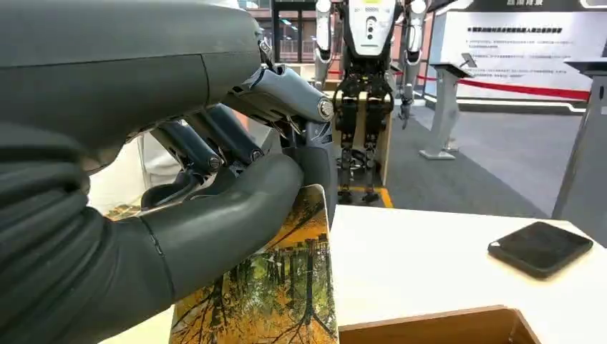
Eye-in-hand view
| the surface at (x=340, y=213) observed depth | 0.53 meters |
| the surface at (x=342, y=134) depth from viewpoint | 1.83 meters |
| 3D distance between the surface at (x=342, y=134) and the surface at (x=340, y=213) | 1.34 meters |
